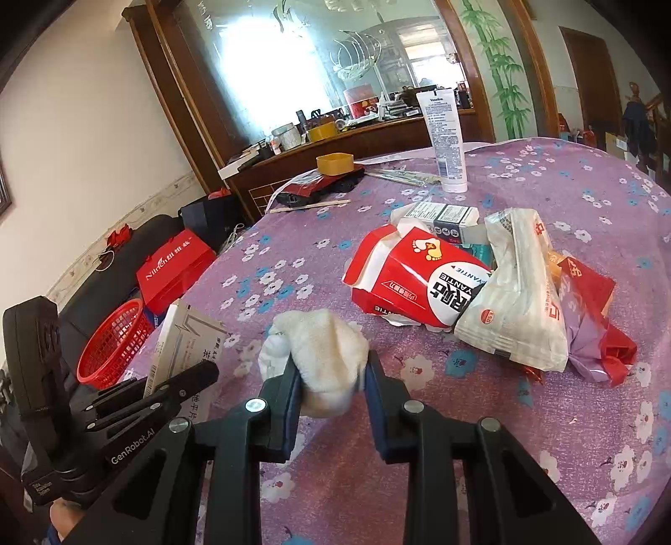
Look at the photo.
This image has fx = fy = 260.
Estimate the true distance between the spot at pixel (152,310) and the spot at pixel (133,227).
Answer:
about 75.9 cm
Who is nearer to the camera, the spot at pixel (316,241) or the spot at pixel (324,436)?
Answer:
the spot at pixel (324,436)
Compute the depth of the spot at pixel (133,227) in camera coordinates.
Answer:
about 118.4 cm
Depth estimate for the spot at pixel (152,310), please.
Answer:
about 83.0 cm
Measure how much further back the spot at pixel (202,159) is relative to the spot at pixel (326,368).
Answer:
about 117.5 cm
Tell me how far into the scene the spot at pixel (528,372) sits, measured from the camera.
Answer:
about 11.9 cm
